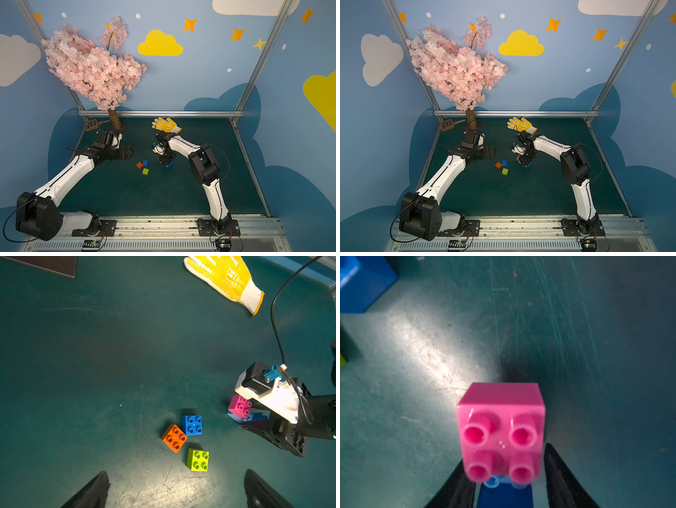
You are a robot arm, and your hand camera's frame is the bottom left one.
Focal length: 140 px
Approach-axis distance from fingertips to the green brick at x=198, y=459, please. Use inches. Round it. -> 4 in
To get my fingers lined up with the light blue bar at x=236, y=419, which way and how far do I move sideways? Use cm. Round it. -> 12 cm to the right
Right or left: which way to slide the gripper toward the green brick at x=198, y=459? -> right
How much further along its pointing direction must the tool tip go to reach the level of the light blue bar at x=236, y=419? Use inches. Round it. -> 7 in
